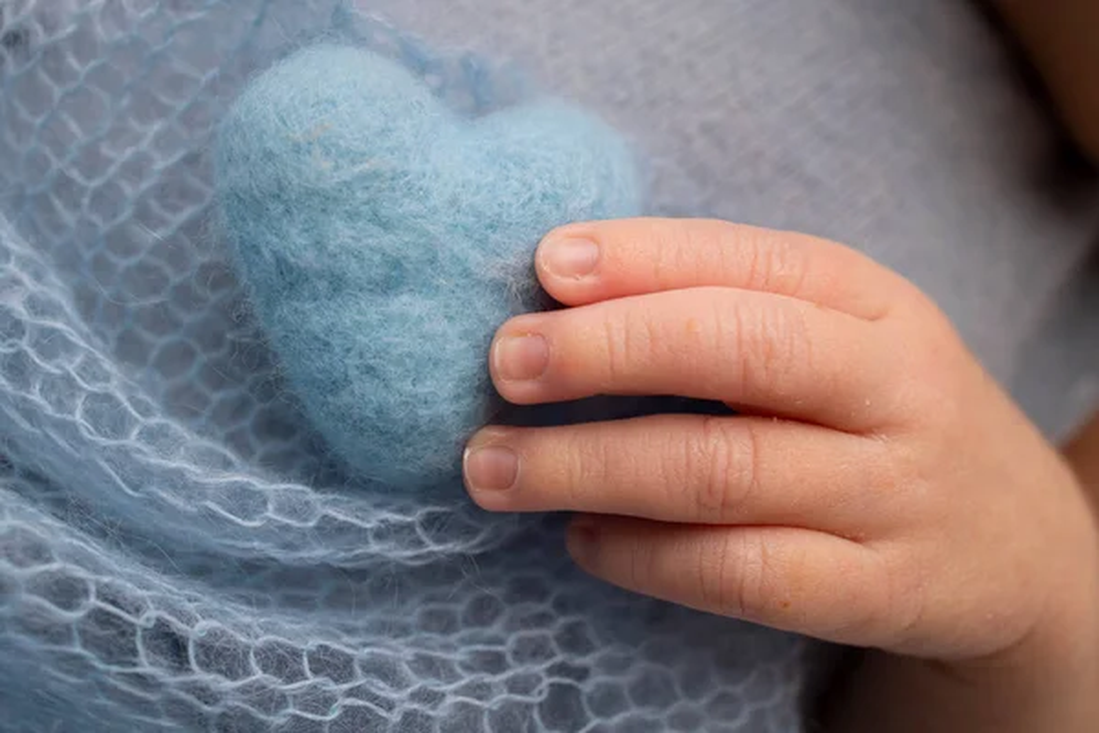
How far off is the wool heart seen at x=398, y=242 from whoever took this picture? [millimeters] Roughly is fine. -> Around 116 mm.
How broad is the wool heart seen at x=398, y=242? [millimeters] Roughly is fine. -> roughly 35 mm
